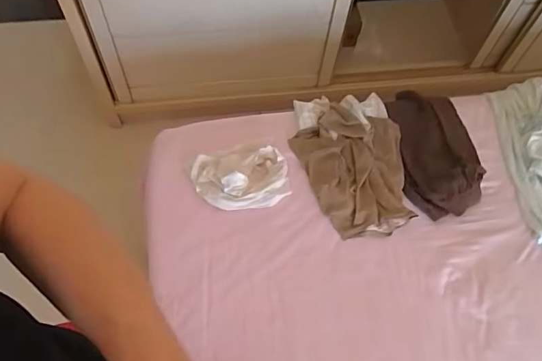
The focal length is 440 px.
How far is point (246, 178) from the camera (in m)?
1.01
